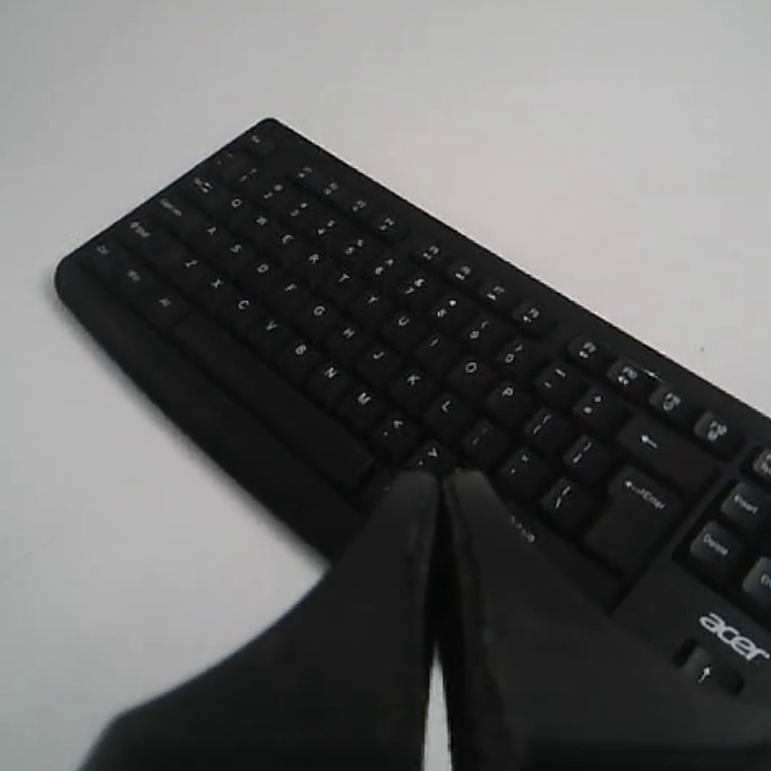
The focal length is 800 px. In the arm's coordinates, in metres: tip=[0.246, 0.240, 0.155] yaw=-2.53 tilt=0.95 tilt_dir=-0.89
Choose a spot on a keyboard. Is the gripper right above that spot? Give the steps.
Keyboard: pixel (322, 334)
Where the gripper would land: (469, 745)
Error right in the picture ~ -0.058 m
Error up in the picture ~ 0.154 m
Picture right, in the arm's axes = (cos(yaw), sin(yaw)) = (cos(-2.53), sin(-2.53)) = (-0.819, -0.574)
Picture up, in the arm's axes = (-sin(yaw), cos(yaw)) = (0.574, -0.819)
Move = error right * picture right + error up * picture up = -0.058 * (-0.819, -0.574) + 0.154 * (0.574, -0.819) = (0.136, -0.093) m
Target = tip + move = (0.246, 0.240) + (0.136, -0.093) = (0.382, 0.147) m
Distance to move = sqrt(0.136**2 + (-0.093)**2) = 0.165 m
Lined up (within 0.02 m)? 0.165 >= 0.02, so no
